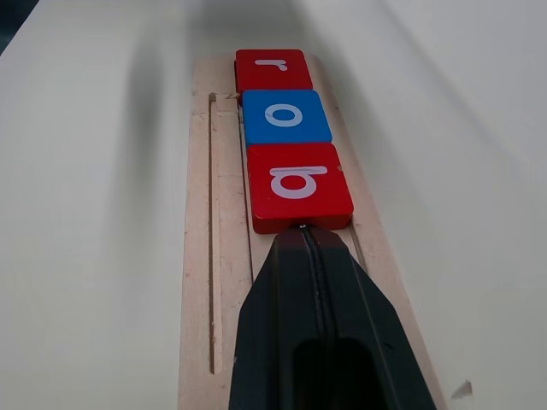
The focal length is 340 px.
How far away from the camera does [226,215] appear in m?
0.11

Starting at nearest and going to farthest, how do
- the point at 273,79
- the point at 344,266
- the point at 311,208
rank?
1. the point at 344,266
2. the point at 311,208
3. the point at 273,79

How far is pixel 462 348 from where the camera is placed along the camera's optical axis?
93 mm

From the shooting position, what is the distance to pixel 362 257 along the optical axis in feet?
0.33

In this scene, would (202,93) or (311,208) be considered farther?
(202,93)

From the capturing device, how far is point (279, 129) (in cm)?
11.9

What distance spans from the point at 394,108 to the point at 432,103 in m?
0.02

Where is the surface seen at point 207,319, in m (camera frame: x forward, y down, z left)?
(0.087, 0.029, 0.016)

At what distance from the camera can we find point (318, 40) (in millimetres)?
189

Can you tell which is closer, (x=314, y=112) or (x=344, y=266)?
(x=344, y=266)

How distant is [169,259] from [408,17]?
20.5 centimetres

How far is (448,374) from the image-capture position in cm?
8.8

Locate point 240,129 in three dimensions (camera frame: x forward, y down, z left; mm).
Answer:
(129, -29, 11)

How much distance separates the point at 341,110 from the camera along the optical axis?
0.15m

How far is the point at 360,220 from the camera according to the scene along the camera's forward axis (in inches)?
4.29

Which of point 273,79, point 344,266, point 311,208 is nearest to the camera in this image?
point 344,266

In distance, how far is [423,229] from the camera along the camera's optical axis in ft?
0.39

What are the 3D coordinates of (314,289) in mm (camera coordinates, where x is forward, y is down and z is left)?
(64, 16, -9)

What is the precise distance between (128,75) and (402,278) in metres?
0.15

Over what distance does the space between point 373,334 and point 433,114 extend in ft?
0.43

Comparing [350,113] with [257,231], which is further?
[350,113]

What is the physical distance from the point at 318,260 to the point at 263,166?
4.5 centimetres

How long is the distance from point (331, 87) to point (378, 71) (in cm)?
3.4
